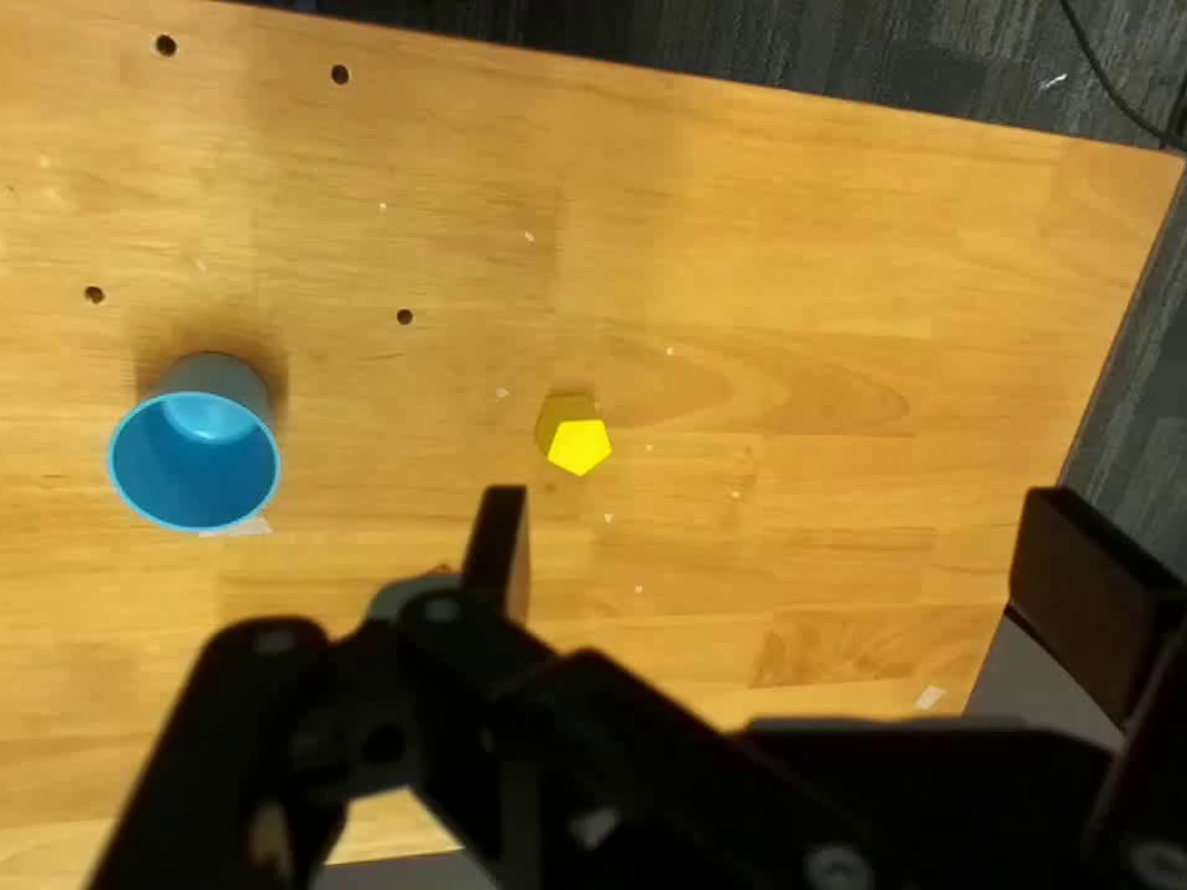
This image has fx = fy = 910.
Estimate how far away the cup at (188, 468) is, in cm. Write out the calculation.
True size ~ 9.5 cm
Edge pixels: (145, 517), (264, 383)
Size in the image = sqrt((264 - 145)**2 + (517 - 383)**2) = 179 px
Depth = focal length * true size / size in the image = 910 * 9.5 / 179 = 48.3 cm
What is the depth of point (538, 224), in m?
0.535
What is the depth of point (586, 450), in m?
0.580
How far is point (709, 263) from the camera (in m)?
0.573
